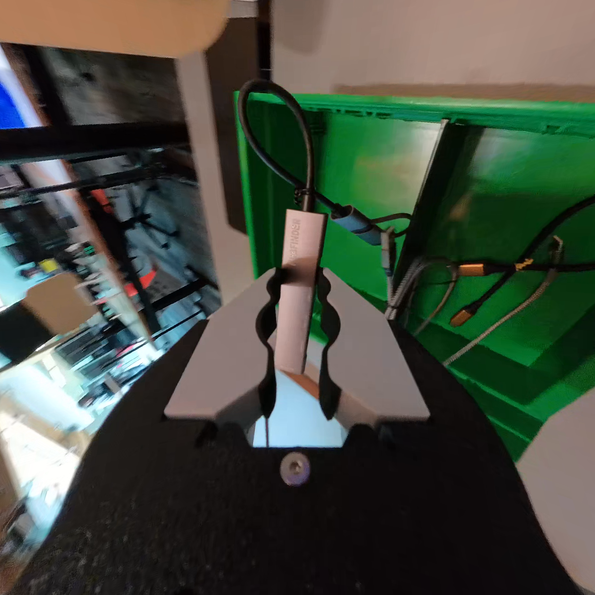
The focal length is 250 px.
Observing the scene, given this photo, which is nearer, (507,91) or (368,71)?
(507,91)

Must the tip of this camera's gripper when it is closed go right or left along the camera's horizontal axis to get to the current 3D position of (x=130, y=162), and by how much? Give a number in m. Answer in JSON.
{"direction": "left", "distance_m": 1.296}

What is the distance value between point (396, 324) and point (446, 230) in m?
0.184

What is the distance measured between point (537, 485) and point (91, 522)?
458mm

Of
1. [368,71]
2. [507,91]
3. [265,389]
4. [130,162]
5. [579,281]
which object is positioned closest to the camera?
[265,389]

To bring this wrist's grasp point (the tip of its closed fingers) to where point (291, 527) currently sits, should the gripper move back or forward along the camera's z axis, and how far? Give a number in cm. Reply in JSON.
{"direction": "back", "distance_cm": 11.0}

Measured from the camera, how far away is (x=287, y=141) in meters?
0.232

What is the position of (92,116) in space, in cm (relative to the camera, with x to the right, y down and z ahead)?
(-179.2, -157.8, 218.3)

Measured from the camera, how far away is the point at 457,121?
0.460 feet

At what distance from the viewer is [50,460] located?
14.194 ft

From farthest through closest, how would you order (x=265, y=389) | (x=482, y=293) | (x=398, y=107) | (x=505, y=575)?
(x=482, y=293) > (x=398, y=107) > (x=265, y=389) > (x=505, y=575)

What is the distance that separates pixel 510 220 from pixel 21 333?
1.894m

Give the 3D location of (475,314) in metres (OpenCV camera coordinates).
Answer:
(0.180, 0.017, 0.252)

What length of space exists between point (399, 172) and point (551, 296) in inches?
6.47

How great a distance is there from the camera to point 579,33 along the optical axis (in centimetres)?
14.1

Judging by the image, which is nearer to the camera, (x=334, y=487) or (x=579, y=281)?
(x=334, y=487)

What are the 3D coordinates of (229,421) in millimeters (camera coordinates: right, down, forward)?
(-18, 32, 64)

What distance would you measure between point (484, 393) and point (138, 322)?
196.6 centimetres

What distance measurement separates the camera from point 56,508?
378.6 centimetres

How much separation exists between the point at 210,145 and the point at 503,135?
1.192 ft

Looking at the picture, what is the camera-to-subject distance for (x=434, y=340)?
0.268 meters

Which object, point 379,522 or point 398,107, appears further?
point 398,107

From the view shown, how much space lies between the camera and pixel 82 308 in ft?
4.854

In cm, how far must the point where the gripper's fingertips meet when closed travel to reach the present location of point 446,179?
15.2

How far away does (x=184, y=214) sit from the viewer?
2010 mm

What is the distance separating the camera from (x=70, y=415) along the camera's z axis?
4.794 m

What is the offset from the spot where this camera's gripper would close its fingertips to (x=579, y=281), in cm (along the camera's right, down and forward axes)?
(21.5, 0.2, 3.7)
